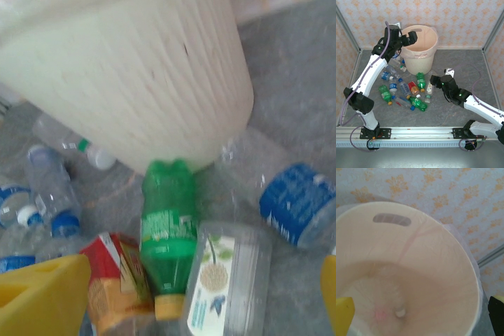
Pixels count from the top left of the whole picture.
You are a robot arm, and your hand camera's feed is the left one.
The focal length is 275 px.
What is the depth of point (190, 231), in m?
0.271
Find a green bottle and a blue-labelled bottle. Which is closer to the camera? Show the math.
Green bottle: pixel (163, 224), depth ≈ 26.4 cm
Blue-labelled bottle: pixel (299, 201), depth ≈ 21.5 cm
Compare the depths: 21.5 < 26.4
Closer to the camera: blue-labelled bottle
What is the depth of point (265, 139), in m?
0.276
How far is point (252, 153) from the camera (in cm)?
26.1
